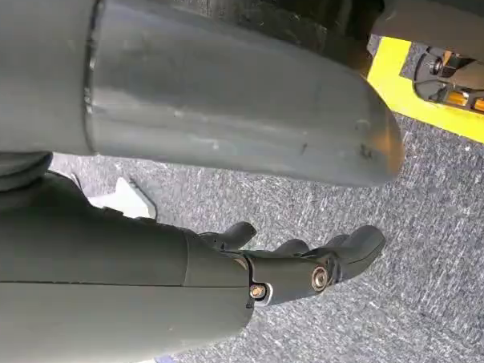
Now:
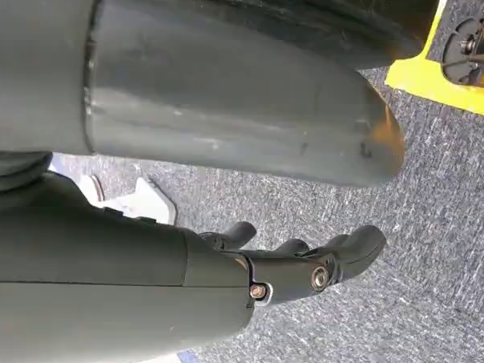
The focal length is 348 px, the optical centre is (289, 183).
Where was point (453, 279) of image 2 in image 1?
[419, 284]
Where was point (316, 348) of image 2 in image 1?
[289, 349]
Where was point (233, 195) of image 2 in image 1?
[213, 198]
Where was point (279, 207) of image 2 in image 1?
[257, 212]
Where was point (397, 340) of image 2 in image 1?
[367, 342]
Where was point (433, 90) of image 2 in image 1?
[406, 105]
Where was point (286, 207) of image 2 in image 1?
[264, 211]
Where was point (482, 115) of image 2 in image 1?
[449, 131]
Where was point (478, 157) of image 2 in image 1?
[445, 170]
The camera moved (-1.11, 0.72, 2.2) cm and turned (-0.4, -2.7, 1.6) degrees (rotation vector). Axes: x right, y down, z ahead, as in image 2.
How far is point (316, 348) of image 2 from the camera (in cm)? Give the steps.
Match in image 1: (289, 349)
Lens distortion: small
Without the rotation = (289, 349) rotated by (0.4, 2.7, -1.6) degrees = (310, 346)
Disparity in x = 310 - 316 = -6 px, too small to triangulate
Depth by eye ≈ 75.8 cm
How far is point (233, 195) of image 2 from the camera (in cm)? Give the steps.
Match in image 1: (213, 198)
Lens distortion: small
Without the rotation = (213, 198) rotated by (0.4, 2.7, -1.6) degrees = (230, 197)
Disparity in x = 230 - 233 = -3 px, too small to triangulate
Depth by eye ≈ 91.0 cm
